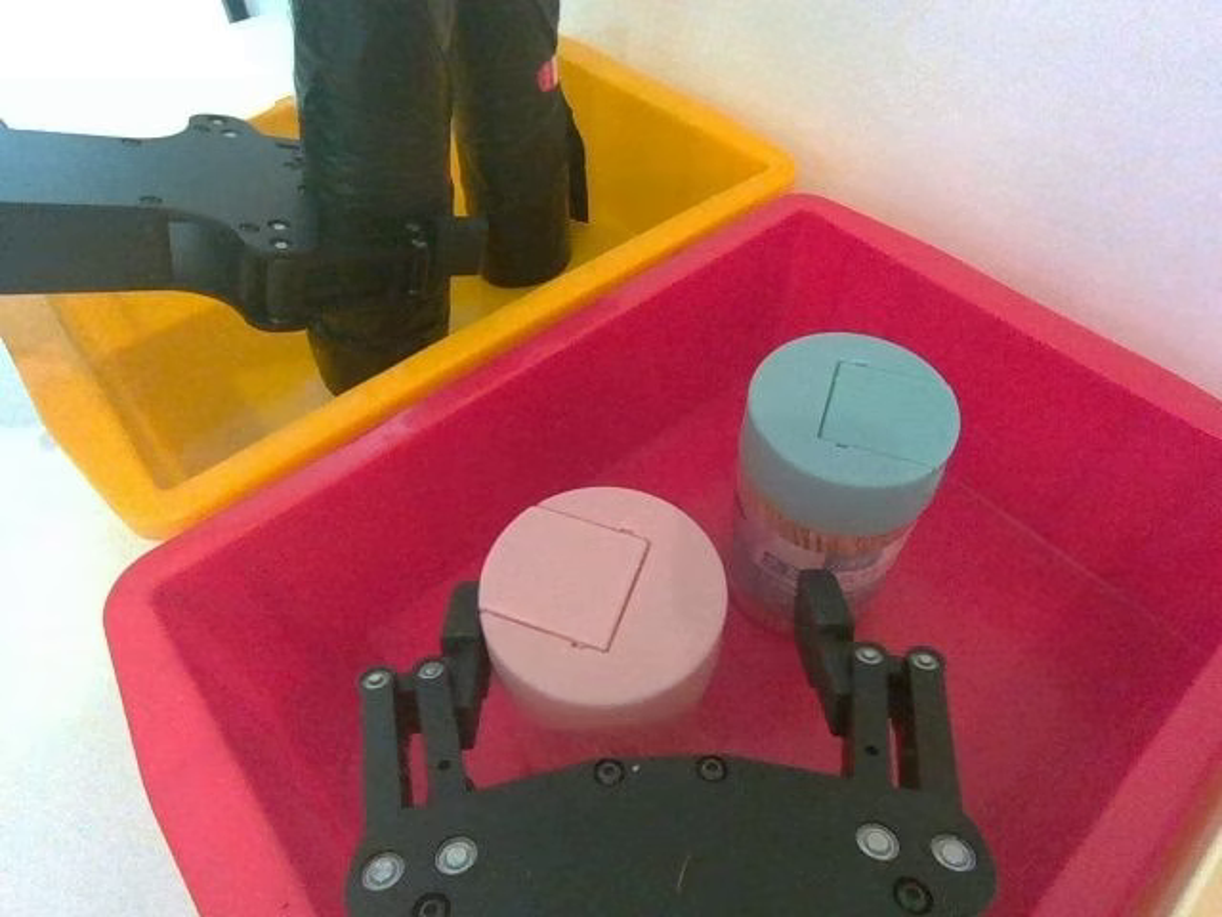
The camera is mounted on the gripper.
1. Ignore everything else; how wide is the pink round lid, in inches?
About 1.9in
